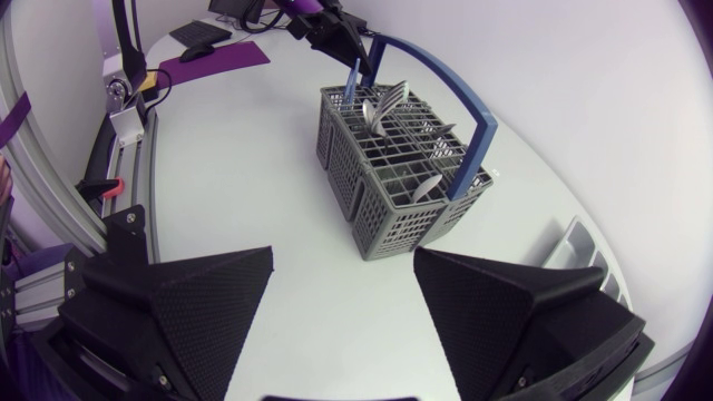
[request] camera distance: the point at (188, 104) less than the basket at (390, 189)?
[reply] No
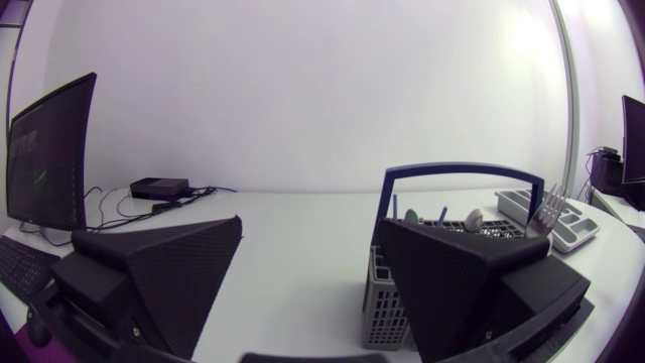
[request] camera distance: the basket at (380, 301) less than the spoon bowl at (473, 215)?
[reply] Yes
